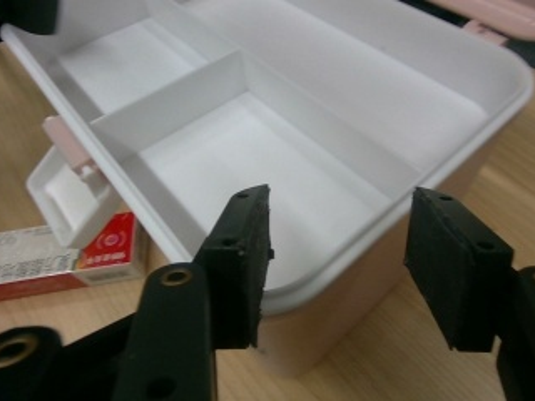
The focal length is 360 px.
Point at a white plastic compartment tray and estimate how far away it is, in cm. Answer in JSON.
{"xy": [246, 102], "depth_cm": 18.2}
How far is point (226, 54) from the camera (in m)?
0.181
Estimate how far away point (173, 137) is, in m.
0.170
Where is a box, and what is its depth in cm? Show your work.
Position in the image: (10, 264)
Opposite edges: (40, 228), (51, 291)
Size in the image = √((51 - 40)² + (291 - 228)²) = 64 px
True size ≈ 4.1 cm
Distance from the camera = focal length · true size / size in the image = 360 · 4.1 / 64 = 23.1 cm
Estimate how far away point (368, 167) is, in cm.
15.0
